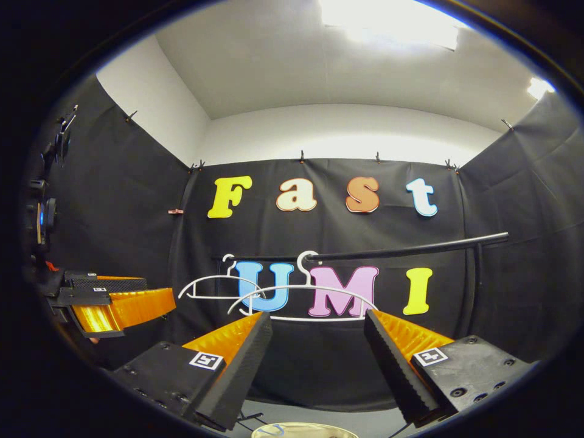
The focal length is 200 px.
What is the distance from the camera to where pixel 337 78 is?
153.0cm

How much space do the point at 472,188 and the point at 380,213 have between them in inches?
30.16

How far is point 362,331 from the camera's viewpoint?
2.331 feet

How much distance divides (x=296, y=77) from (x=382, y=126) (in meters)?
1.120

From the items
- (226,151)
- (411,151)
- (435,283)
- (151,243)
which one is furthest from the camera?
(226,151)

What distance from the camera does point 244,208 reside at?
3.560 feet

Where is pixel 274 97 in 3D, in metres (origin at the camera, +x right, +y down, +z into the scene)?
(-0.254, -1.621, 1.869)

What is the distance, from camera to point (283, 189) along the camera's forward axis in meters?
1.107

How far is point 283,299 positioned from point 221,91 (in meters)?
2.442

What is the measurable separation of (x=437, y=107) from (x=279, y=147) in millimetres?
2214

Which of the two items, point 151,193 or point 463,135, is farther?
point 463,135

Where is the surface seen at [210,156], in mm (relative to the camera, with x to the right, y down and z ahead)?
(-875, -750, 1834)

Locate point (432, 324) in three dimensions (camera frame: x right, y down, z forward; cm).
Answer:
(68.8, 60.7, 64.0)

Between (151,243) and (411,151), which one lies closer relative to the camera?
(151,243)

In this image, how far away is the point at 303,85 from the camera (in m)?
1.675

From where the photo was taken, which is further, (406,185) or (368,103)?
(368,103)

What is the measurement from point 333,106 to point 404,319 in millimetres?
2420

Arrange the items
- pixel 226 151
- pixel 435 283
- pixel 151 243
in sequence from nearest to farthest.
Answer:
pixel 435 283, pixel 151 243, pixel 226 151

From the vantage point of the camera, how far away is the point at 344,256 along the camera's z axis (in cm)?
36.9

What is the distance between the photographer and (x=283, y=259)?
484 millimetres

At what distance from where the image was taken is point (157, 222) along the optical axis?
941 millimetres

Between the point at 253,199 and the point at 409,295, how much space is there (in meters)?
1.018

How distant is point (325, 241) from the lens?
93.9 cm
